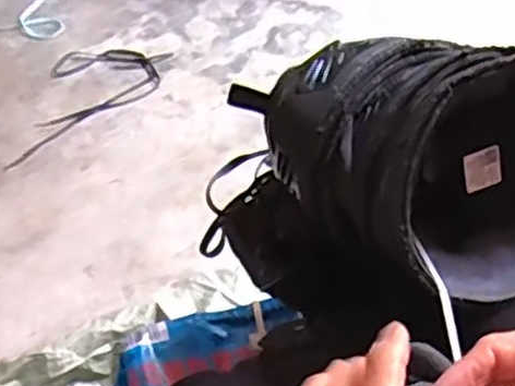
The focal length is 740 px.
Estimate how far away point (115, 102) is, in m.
1.306
